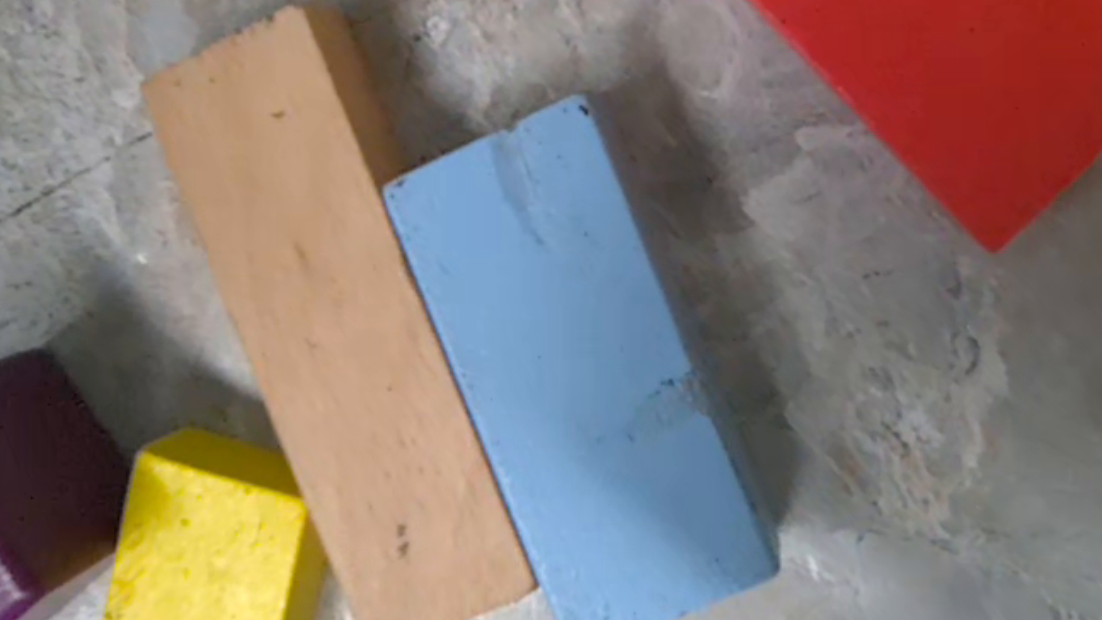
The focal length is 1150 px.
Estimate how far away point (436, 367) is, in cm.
14.3
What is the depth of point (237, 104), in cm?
14.4
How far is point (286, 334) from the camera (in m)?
0.145
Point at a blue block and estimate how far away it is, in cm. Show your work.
Pixel: (642, 530)
Edge pixels: (478, 141), (679, 615)
Apparent span = √((679 - 478)² + (615 - 141)²) = 515 px
True span ≈ 5.9 cm
Depth = focal length · true span / apparent span = 1150 · 5.9 / 515 = 13.2 cm
